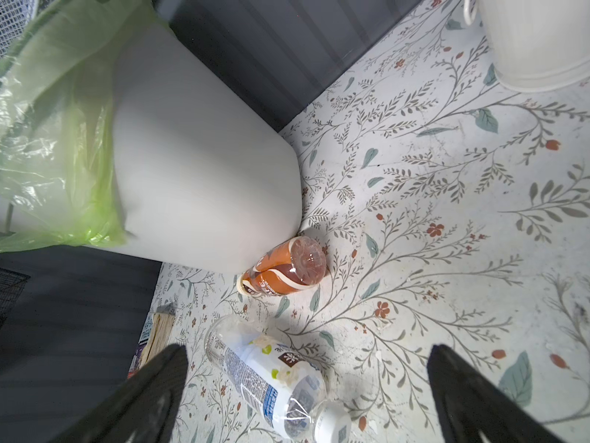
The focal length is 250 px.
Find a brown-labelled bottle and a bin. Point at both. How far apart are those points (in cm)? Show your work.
Brown-labelled bottle: at (285, 268), depth ≈ 27.7 cm
Bin: at (197, 172), depth ≈ 26.0 cm
Difference in the image plane ≈ 13.3 cm
Depth difference = 27.7 - 26.0 = 1.7 cm
Total distance = sqrt(difference in the image plane^2 + depth difference^2) = sqrt(13.3^2 + 1.7^2) = 13.4 cm
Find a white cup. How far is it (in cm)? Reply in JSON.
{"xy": [553, 38], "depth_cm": 18.1}
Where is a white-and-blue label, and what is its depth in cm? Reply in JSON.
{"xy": [270, 379], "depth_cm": 23.8}
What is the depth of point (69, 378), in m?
0.590
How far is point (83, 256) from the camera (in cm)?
70.0
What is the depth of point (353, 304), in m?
0.273
